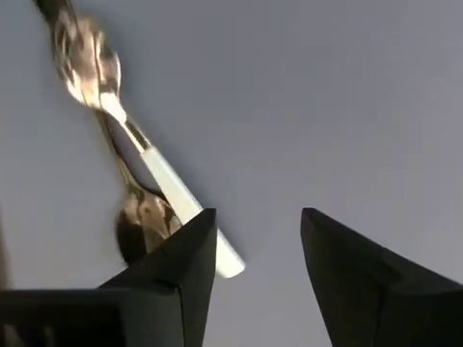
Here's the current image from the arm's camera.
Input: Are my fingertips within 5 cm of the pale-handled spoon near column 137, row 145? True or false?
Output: False
